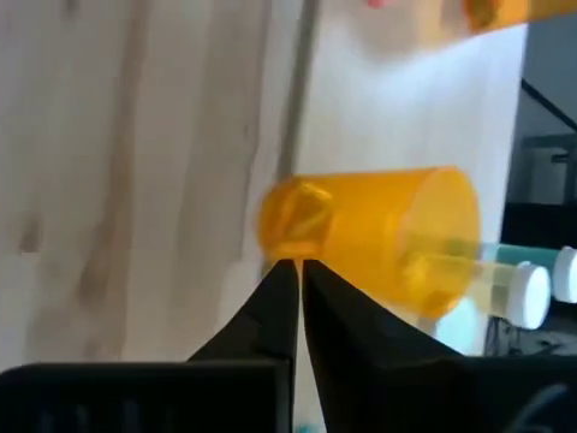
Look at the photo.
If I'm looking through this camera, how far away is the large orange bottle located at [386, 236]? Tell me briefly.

The distance between the lens and the large orange bottle located at [386, 236] is 13.0 cm.

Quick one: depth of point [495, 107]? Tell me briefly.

The distance between the lens and point [495, 107] is 27.1 cm.

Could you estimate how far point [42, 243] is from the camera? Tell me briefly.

From where the picture was taken, point [42, 243] is about 22.8 cm away.

